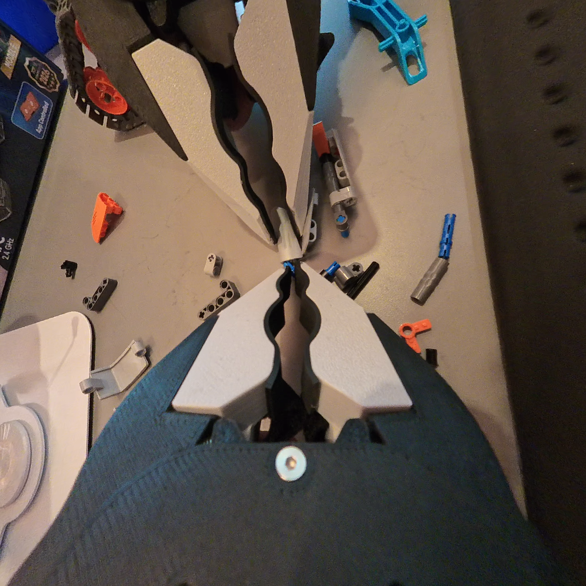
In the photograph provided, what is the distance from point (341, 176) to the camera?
149 millimetres

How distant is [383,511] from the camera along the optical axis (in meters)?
0.043

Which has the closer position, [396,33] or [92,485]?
[92,485]

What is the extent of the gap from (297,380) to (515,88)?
0.592 ft

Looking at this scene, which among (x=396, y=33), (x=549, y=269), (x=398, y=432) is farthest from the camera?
(x=396, y=33)

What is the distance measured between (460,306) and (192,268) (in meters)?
0.173

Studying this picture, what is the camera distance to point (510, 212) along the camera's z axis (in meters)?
0.111

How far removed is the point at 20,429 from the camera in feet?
0.652

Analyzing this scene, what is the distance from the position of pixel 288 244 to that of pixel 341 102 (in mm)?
107

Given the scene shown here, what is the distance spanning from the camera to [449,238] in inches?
4.94

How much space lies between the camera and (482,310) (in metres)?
0.119

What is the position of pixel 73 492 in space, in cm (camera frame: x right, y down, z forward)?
(-4.4, 3.9, 4.9)

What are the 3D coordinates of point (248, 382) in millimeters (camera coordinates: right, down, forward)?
(-12, 25, 69)

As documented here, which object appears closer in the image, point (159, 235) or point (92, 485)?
point (92, 485)

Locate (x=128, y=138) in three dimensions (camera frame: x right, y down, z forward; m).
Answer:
(-0.162, -0.153, 0.243)

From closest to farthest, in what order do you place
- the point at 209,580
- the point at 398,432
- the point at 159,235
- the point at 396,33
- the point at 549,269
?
1. the point at 209,580
2. the point at 398,432
3. the point at 549,269
4. the point at 396,33
5. the point at 159,235

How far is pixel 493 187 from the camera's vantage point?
0.118 meters

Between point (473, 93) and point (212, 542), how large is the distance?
204 millimetres

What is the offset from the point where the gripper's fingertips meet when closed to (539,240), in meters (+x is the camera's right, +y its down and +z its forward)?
(0.102, -0.006, -0.050)

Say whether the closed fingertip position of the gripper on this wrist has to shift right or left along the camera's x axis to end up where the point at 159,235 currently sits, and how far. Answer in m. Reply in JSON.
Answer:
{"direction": "left", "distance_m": 0.111}

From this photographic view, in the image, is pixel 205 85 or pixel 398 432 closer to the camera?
pixel 398 432

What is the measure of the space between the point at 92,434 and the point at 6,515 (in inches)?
3.63

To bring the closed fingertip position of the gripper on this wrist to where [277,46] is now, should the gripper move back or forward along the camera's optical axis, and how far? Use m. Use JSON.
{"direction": "back", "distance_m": 0.051}

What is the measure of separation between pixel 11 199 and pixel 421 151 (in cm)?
39.5

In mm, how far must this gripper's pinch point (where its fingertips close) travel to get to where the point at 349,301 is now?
58

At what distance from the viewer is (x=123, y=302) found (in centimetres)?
20.2

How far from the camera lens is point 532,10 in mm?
117
